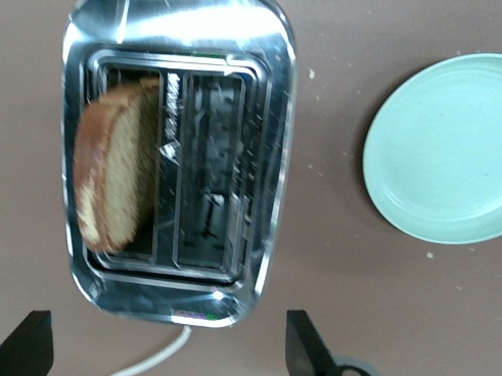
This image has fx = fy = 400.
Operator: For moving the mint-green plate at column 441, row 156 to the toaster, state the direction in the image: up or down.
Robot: up
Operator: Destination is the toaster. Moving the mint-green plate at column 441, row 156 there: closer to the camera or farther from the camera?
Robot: closer
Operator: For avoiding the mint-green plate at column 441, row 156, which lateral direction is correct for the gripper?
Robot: left
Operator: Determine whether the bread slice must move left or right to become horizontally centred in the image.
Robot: right
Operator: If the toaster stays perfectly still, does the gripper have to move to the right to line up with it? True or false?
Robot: True.
